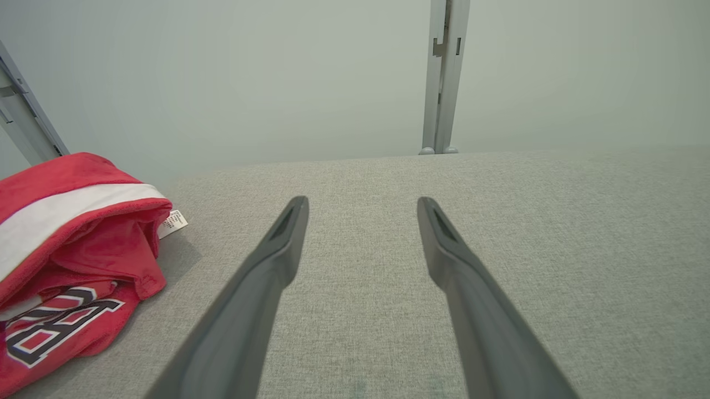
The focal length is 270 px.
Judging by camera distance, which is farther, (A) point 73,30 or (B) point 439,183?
(A) point 73,30

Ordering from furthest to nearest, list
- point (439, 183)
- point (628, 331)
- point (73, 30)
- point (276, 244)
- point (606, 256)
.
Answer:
1. point (73, 30)
2. point (439, 183)
3. point (606, 256)
4. point (628, 331)
5. point (276, 244)

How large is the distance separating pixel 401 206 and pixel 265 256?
0.791ft

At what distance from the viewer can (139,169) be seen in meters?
0.753

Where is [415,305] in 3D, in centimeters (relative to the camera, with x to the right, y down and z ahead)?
(4.6, 8.8, 20.6)

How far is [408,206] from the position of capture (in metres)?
0.303

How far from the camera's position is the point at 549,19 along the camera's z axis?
549mm

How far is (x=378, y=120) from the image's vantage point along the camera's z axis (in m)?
0.673

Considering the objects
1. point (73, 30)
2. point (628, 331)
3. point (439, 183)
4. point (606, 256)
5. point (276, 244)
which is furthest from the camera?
point (73, 30)

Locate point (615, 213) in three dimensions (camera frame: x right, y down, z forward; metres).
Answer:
(0.269, 0.024, 0.269)

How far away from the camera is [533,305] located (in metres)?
0.197

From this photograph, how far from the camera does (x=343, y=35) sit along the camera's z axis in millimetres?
570

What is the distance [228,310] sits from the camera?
6.1 cm

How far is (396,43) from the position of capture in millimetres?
578

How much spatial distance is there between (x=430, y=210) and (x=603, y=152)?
47.0 cm

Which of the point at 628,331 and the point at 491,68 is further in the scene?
the point at 491,68

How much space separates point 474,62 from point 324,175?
1.530ft

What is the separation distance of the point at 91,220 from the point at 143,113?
2.090 ft

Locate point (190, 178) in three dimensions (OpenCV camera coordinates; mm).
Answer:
(-260, -19, 421)

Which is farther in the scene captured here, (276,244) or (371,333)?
(371,333)

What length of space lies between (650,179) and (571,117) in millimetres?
430

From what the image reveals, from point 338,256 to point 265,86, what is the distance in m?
0.524

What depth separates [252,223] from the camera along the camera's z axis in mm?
301
